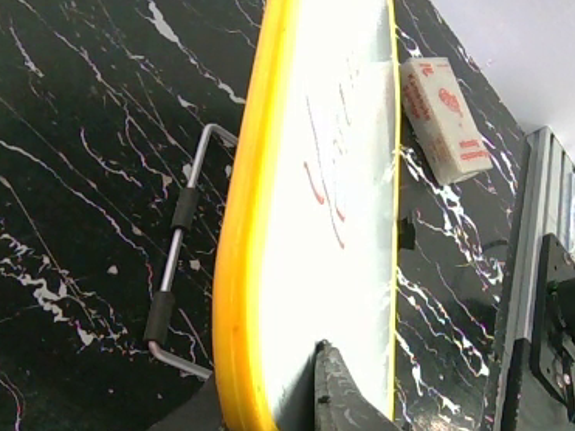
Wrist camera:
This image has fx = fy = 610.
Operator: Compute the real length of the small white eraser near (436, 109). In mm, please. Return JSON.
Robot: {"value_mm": 118}
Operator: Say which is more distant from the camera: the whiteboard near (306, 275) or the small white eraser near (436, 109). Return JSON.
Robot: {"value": "small white eraser"}
